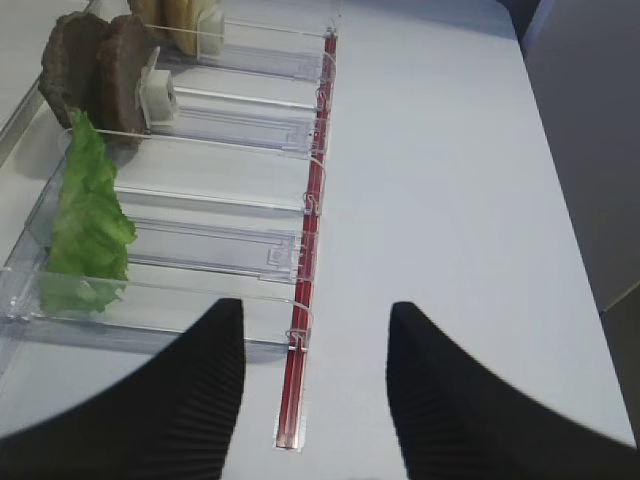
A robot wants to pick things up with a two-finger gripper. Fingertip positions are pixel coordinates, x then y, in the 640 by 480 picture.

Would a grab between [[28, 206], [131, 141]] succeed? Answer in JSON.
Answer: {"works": true}

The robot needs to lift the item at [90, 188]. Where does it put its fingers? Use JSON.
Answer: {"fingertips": [[42, 210], [144, 172]]}

